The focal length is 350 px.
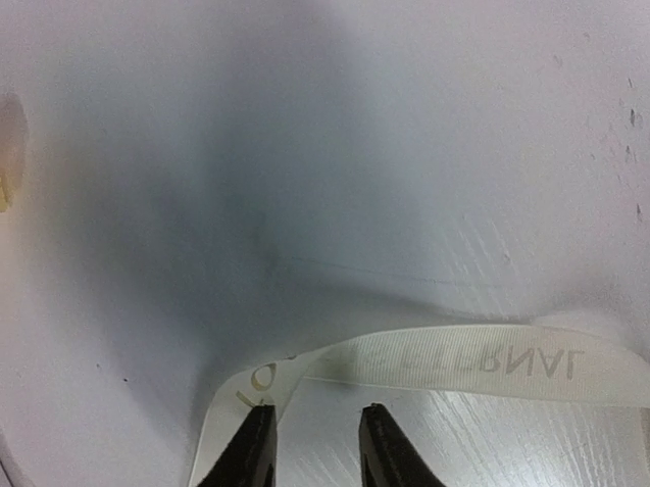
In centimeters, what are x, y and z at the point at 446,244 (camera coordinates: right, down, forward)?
(3.5, 0.0, 9.6)

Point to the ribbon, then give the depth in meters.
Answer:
(457,368), 0.100 meters

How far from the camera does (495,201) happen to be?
94 millimetres

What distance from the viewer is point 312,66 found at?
0.093 meters

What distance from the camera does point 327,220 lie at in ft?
0.322

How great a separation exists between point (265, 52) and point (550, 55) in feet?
0.298

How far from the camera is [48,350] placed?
4.44 inches

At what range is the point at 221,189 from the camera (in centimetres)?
9.9

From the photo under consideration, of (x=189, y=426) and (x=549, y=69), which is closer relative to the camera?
(x=549, y=69)

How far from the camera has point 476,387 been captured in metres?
0.100

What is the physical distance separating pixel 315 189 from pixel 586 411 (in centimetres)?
13.0

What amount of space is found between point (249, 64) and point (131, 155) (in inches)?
1.89

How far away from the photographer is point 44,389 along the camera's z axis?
11.6cm

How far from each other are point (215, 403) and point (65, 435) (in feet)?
0.308

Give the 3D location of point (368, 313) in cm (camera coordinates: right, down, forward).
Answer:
(1.3, 2.0, 10.0)

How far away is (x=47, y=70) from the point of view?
9.9 centimetres
